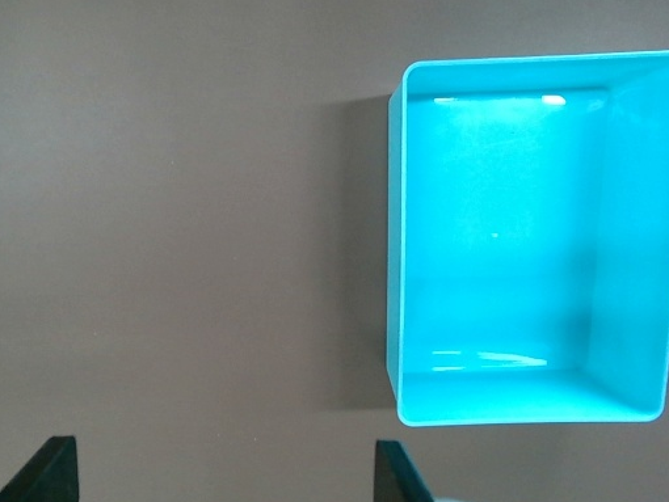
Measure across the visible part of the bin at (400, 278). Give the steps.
True size ≈ 31.5 cm
Opposite edges: (533, 57), (533, 422)
Size in pixels = 422 - 57 = 365 px
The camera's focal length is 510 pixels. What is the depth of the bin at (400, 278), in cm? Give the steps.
Depth = focal length * true size / size in pixels = 510 * 31.5 / 365 = 44.0 cm
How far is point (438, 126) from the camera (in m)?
0.513
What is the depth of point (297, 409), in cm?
57.4
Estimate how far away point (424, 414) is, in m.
0.474
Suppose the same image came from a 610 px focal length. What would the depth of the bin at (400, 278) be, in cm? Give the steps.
Depth = focal length * true size / size in pixels = 610 * 31.5 / 365 = 52.6 cm
